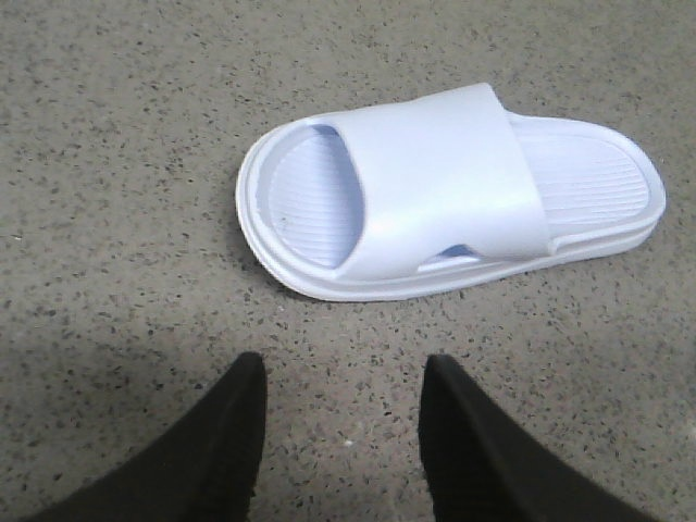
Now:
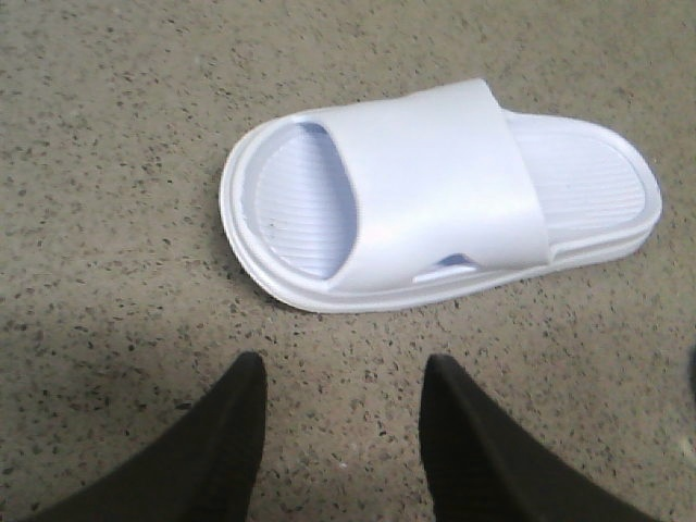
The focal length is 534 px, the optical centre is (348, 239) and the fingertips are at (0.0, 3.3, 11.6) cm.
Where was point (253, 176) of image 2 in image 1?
[268, 174]
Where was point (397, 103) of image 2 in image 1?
[406, 108]
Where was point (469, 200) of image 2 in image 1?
[471, 194]
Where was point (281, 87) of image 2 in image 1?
[296, 94]
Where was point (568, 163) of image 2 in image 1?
[572, 162]
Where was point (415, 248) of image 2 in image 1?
[420, 240]
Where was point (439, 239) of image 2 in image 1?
[443, 231]
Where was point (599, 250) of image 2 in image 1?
[603, 244]
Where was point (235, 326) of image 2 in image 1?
[248, 314]
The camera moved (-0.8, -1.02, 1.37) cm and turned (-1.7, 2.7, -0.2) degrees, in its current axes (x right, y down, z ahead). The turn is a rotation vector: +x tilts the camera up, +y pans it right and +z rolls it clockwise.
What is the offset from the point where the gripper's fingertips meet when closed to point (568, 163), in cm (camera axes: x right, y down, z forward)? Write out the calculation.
Match in image 1: (572, 162)
Lens distortion: small
Corrected for the turn = (572, 162) rotated by (1.7, -2.7, 0.2) degrees = (544, 148)
Parallax in x = 544 - 568 = -24 px
Pixels from centre = 544 - 348 = 196 px
Depth = (focal length * move right - pixels from centre * move ahead) / parallax = (534 * (-0.8) - 196 * 1.37) / (-24) = (-427.2 - 268.52) / (-24) = -695.72 / (-24) = 29.0 cm
Right of the camera: about 11.8 cm
Down from the camera: about -4.1 cm
Offset = (right, down, depth) - fingertips = (11.8, -4.1, 29.0) - (0.0, 3.3, 11.6) = (11.8, -7.4, 17.4) cm
Between the fingers? no
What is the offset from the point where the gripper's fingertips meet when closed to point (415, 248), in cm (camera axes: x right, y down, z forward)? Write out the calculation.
Match in image 1: (420, 240)
Lens distortion: small
Corrected for the turn = (420, 240) rotated by (1.7, -2.7, 0.2) degrees = (395, 224)
Parallax in y = 224 - 248 = -24 px
Pixels from centre = 224 - 239 = -15 px
Depth = (focal length * move down - pixels from centre * move ahead) / parallax = (534 * (-1.02) - (-15) * 1.37) / (-24) = (-544.68 - (-20.55)) / (-24) = -524.13 / (-24) = 21.8 cm
Right of the camera = (x - centre x) * depth / focal length = (415 - 348) * 21.8 / 534 = 2.7 cm
Down from the camera = (y - centre y) * depth / focal length = (248 - 239) * 21.8 / 534 = 0.4 cm
Offset = (right, down, depth) - fingertips = (2.7, 0.4, 21.8) - (0.0, 3.3, 11.6) = (2.7, -2.9, 10.2) cm
Between the fingers? no
